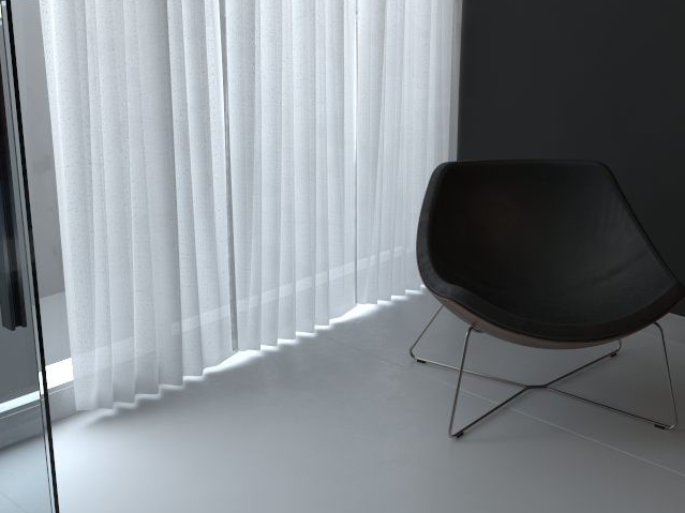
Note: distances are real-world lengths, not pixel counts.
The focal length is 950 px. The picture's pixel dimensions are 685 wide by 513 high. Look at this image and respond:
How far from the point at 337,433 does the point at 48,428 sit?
4.75ft

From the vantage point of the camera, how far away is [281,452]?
2.73 meters

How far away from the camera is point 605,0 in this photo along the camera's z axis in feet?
11.0

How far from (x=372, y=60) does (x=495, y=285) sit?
0.97m

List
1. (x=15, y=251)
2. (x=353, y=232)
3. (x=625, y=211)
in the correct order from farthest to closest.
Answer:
1. (x=353, y=232)
2. (x=625, y=211)
3. (x=15, y=251)

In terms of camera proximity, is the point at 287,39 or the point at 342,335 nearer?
the point at 287,39

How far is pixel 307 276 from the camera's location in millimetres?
3456

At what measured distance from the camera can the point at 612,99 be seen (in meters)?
3.41

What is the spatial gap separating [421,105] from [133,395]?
158 cm

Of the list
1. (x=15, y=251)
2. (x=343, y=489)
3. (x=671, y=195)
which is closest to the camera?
(x=15, y=251)

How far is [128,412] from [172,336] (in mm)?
273

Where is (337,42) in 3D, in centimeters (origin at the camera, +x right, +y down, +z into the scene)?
(-2, -75, 328)

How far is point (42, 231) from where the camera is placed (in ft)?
9.17

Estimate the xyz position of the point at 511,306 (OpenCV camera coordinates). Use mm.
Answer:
(537, 159, 2999)

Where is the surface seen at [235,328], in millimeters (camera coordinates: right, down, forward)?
(-367, 245, 3269)

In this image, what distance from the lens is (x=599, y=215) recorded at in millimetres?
3168

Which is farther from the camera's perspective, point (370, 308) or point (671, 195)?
point (370, 308)

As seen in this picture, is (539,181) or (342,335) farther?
(342,335)

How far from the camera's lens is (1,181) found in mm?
1324

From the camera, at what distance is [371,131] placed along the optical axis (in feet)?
11.6

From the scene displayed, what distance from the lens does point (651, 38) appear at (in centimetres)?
326

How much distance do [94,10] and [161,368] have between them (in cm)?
117

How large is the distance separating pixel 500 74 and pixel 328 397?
1.52m
